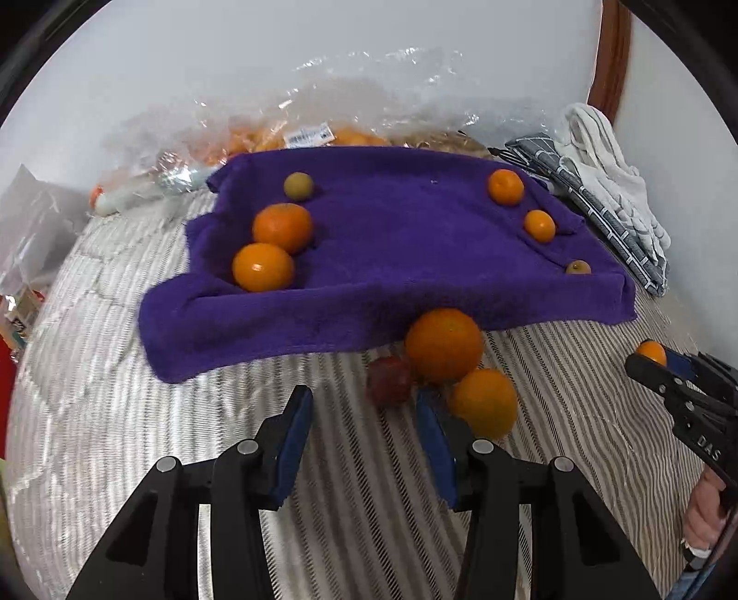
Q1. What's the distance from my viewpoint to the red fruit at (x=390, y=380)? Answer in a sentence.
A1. The depth at the red fruit at (x=390, y=380) is 12.3 cm.

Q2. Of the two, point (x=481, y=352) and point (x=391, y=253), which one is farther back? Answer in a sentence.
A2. From the camera's viewpoint, the farther of point (x=481, y=352) and point (x=391, y=253) is point (x=391, y=253).

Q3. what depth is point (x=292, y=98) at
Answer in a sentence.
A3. The camera is separated from point (x=292, y=98) by 26.4 cm.

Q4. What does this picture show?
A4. A robot gripper is open over a striped cloth with several round fruits on it, in front of a purple towel holding more fruits, while another gripper holds a small orange fruit at the right.

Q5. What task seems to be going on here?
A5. Picking up and sorting fruits

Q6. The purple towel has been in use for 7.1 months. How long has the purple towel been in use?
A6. 7.1 months

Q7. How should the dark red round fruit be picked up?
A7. Close the jaws gently around its sides so it isn't crushed or bruised.

